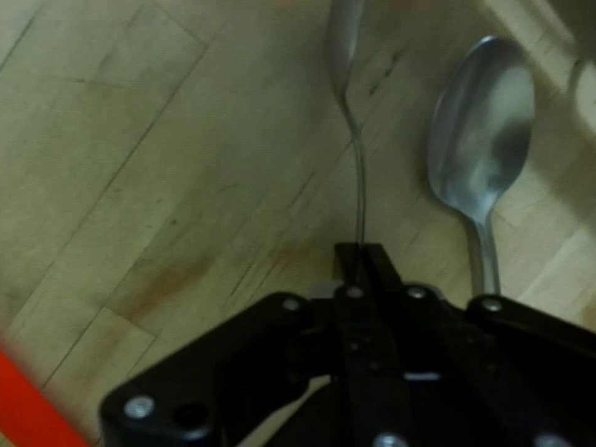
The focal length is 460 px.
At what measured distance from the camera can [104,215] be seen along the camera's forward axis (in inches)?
6.20

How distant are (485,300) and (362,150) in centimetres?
7.2

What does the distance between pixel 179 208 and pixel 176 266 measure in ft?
0.07

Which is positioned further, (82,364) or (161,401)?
(82,364)

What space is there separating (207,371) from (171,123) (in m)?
0.09

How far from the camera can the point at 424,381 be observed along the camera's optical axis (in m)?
0.10

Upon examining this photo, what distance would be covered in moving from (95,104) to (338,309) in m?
0.10

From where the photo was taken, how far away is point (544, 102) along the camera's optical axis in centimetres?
18.2

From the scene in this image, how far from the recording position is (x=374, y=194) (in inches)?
6.94

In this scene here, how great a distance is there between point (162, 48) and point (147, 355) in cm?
11.3

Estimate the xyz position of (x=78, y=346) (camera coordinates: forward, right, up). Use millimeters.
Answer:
(167, -83, -46)

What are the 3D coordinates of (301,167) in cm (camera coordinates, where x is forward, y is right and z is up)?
(16.8, 0.1, 2.1)

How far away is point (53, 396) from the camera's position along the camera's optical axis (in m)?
0.17

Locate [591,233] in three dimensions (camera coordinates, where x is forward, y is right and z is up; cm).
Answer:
(20.2, 12.5, -0.4)

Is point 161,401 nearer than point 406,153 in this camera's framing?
Yes

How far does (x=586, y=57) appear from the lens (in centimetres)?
18.1

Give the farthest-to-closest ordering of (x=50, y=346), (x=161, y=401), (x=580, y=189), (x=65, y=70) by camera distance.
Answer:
(x=580, y=189) → (x=50, y=346) → (x=65, y=70) → (x=161, y=401)

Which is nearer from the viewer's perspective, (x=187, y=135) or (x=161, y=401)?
(x=161, y=401)

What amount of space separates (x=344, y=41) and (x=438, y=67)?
38 millimetres

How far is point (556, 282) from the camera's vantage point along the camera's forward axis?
205mm

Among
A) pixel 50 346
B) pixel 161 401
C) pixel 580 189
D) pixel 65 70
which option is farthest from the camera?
pixel 580 189

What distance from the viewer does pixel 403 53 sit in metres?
0.17

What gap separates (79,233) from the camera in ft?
0.52
